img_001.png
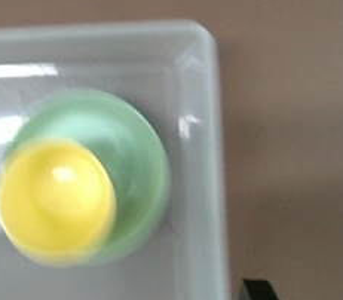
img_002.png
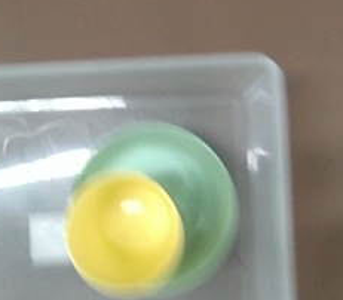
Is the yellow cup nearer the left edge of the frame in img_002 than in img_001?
no
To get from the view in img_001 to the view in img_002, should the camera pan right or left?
left
